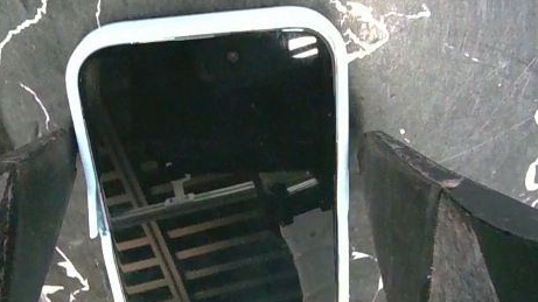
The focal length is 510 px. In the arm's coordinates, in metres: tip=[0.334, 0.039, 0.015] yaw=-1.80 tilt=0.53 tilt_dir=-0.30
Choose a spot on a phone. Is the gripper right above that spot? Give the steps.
Phone: at (208, 93)
Where the gripper would land: (214, 141)
Gap right in the picture ≈ -0.001 m
Gap up in the picture ≈ 0.015 m
Picture right, in the arm's axes = (cos(yaw), sin(yaw)) = (cos(-1.80), sin(-1.80)) = (-0.227, -0.974)
Picture up, in the arm's axes = (-sin(yaw), cos(yaw)) = (0.974, -0.227)
Move = gap right * picture right + gap up * picture up = -0.001 * (-0.227, -0.974) + 0.015 * (0.974, -0.227) = (0.015, -0.002) m
New position = tip + move = (0.334, 0.039) + (0.015, -0.002) = (0.349, 0.037) m
Distance to move = sqrt(0.015^2 + (-0.002)^2) = 0.015 m
Lined up (within 0.02 m)? 0.015 < 0.02, so yes
